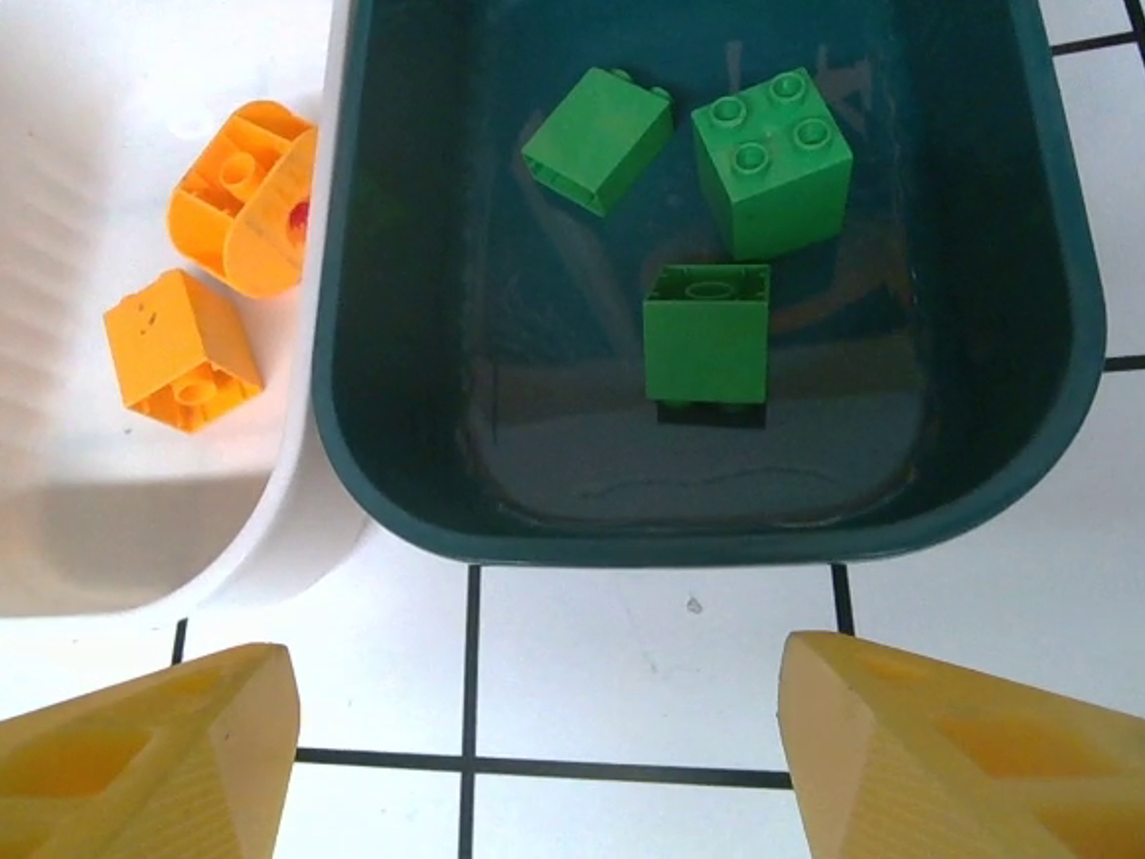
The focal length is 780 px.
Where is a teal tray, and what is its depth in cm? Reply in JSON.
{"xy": [992, 405], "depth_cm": 17.3}
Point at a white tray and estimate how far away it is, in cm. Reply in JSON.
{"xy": [64, 484], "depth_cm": 27.9}
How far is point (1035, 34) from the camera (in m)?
0.163
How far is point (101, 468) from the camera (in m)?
0.277
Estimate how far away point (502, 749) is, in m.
0.209
